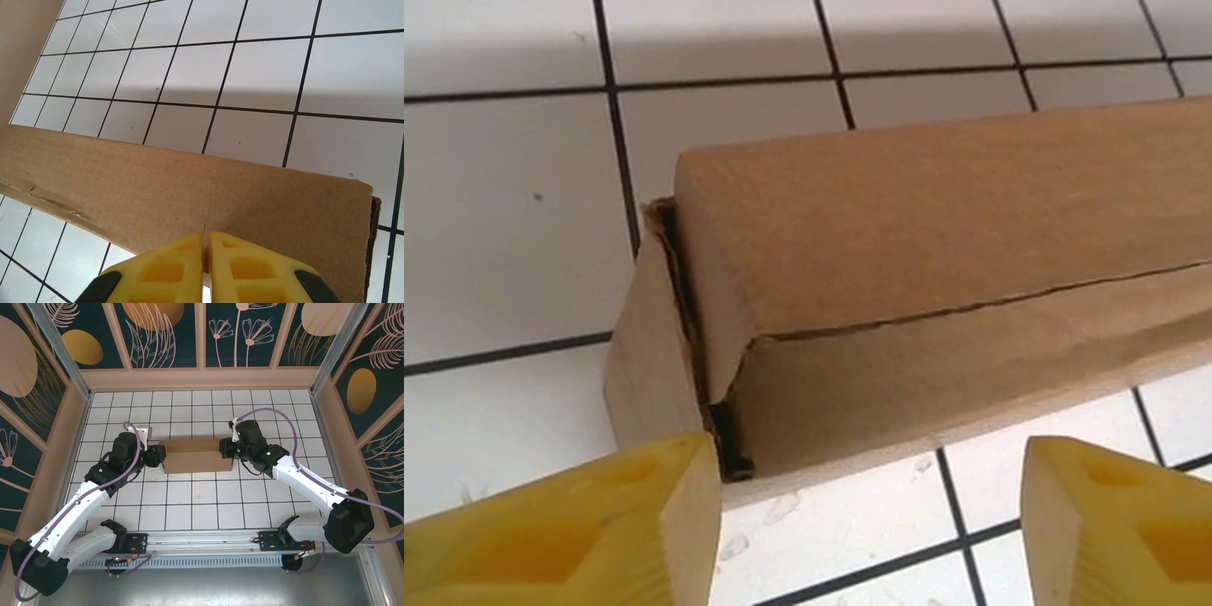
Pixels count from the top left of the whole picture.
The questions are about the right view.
Operator: How far apart are the fingertips and the box near (1060, 225)? I need it in centimetres.
Robot: roughly 6.8 cm
